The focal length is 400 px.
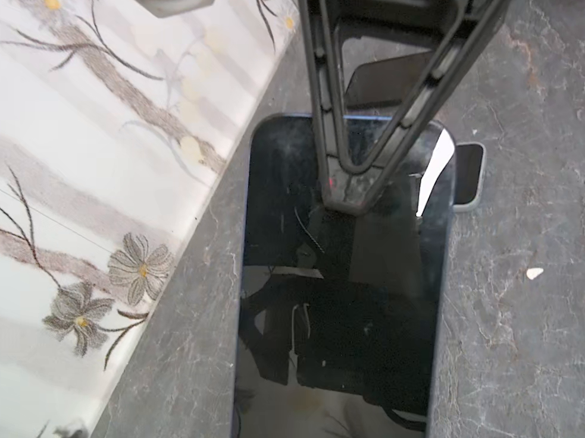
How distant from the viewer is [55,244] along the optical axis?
0.541 m

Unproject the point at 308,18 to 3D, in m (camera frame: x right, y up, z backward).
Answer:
(0.005, 0.057, -0.123)

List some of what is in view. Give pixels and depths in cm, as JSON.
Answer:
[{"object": "blue phone", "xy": [340, 335], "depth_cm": 14.0}]

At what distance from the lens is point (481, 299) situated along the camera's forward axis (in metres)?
0.347

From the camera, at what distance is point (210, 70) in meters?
0.708

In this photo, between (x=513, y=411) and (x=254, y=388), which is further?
(x=513, y=411)

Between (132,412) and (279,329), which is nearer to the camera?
(279,329)

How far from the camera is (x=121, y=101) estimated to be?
59.7cm

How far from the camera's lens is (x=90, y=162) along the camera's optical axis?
1.869 feet

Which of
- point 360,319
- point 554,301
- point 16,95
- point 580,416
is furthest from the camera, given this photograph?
point 16,95

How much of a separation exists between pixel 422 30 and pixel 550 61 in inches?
15.02

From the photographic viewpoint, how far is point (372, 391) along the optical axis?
139 millimetres

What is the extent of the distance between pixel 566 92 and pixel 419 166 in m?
0.362

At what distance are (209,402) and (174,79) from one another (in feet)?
1.553

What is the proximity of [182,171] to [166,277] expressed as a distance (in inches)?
6.66

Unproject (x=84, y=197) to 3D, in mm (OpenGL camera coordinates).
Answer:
(-300, 29, -567)

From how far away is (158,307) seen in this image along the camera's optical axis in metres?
0.597

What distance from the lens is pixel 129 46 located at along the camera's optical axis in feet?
1.977
